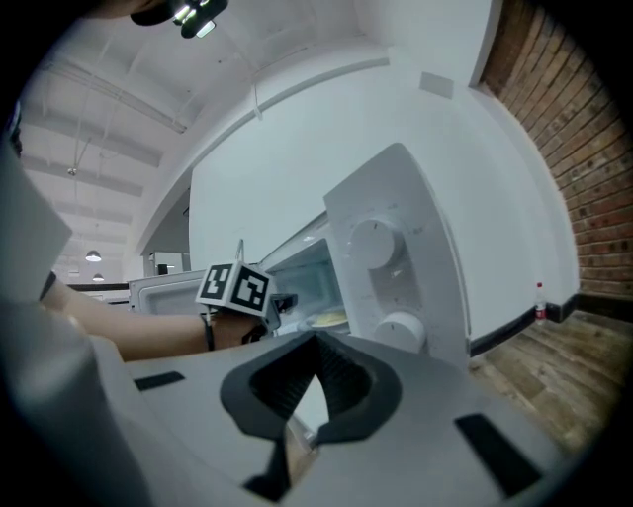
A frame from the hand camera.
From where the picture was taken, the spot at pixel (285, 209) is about 81.7 centimetres away.
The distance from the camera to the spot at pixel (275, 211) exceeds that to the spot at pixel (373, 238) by 73.8 centimetres.
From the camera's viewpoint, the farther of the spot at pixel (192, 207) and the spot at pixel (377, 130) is the spot at pixel (192, 207).
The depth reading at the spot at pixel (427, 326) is 8.4 centimetres.
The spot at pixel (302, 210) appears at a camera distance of 78.0 centimetres.
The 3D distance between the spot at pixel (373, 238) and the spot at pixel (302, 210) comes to 72.8 centimetres.
